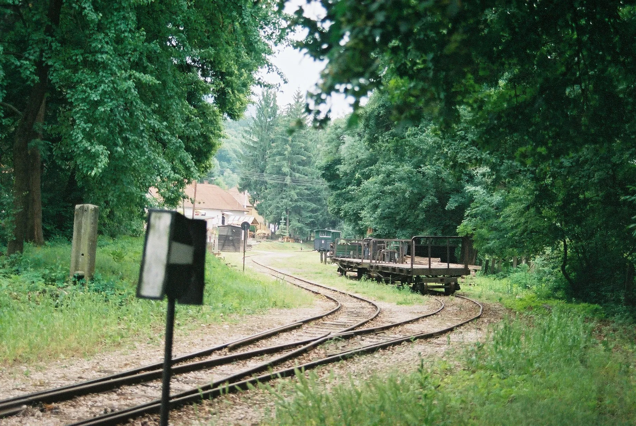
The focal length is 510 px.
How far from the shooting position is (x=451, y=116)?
5.46 meters

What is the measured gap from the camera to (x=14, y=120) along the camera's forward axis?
1441 centimetres

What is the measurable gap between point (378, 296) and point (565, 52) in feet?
35.7

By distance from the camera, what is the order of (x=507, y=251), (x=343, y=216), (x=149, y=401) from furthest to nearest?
(x=343, y=216), (x=507, y=251), (x=149, y=401)

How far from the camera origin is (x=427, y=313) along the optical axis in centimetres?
1291

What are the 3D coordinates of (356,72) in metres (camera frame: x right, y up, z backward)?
(0.24, 0.87, -3.13)

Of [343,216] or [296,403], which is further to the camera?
[343,216]

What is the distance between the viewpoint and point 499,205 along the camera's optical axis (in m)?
20.2

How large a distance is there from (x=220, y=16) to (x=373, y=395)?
39.6 feet

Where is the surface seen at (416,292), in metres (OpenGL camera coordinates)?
(3.45, -2.80, -17.89)

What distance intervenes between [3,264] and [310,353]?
8.12 m

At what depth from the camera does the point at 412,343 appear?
8.66 meters

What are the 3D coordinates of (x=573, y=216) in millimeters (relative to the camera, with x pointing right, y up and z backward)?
(6405, -82, -12781)

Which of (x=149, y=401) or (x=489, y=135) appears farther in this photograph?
(x=489, y=135)

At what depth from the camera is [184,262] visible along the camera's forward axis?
3.05 meters

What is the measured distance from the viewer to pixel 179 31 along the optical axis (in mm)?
13797

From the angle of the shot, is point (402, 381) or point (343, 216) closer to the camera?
point (402, 381)

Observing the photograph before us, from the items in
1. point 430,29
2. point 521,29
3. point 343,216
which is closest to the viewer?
point 430,29

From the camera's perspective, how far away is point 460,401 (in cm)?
527

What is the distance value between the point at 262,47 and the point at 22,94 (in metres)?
7.18

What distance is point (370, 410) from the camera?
15.4 feet

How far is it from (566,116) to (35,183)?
13.5 m

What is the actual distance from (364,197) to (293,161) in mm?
44939
